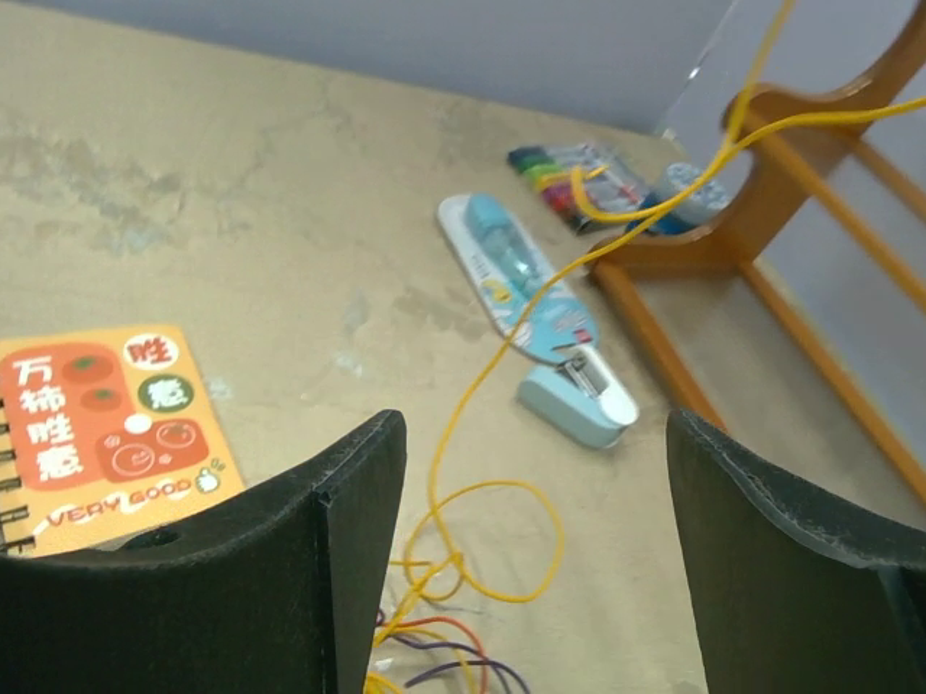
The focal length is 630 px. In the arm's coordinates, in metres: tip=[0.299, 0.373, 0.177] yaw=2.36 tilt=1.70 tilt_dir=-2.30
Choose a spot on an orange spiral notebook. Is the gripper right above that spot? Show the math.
Orange spiral notebook: pixel (97, 441)
Spot straight below the gripper: (377, 664)
Offset right in the image ≈ -0.131 m
Offset up in the image ≈ 0.063 m
Image right, in the arm's axes = (cos(yaw), sin(yaw)) = (cos(2.36), sin(2.36)) = (-0.710, 0.704)
Image up, in the arm's axes = (-sin(yaw), cos(yaw)) = (-0.704, -0.710)
Move = offset right × image right + offset up × image up = -0.131 × (-0.710, 0.704) + 0.063 × (-0.704, -0.710) = (0.049, -0.137) m
New position = tip + move = (0.299, 0.373) + (0.049, -0.137) = (0.348, 0.236) m
Length of the move = √(0.049² + (-0.137)²) = 0.145 m
Lined up (within 0.02 m)? 0.145 ≥ 0.02, so no
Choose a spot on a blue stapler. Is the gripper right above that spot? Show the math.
Blue stapler: pixel (573, 393)
Spot straight below the gripper: (377, 664)
Offset right in the image ≈ 0.080 m
Offset up in the image ≈ 0.152 m
Image right, in the arm's axes = (cos(yaw), sin(yaw)) = (cos(2.36), sin(2.36)) = (-0.710, 0.704)
Image up, in the arm's axes = (-sin(yaw), cos(yaw)) = (-0.704, -0.710)
Move = offset right × image right + offset up × image up = 0.080 × (-0.710, 0.704) + 0.152 × (-0.704, -0.710) = (-0.164, -0.052) m
New position = tip + move = (0.299, 0.373) + (-0.164, -0.052) = (0.135, 0.321) m
Length of the move = √((-0.164)² + (-0.052)²) = 0.172 m
Lined up (within 0.02 m)? 0.172 ≥ 0.02, so no
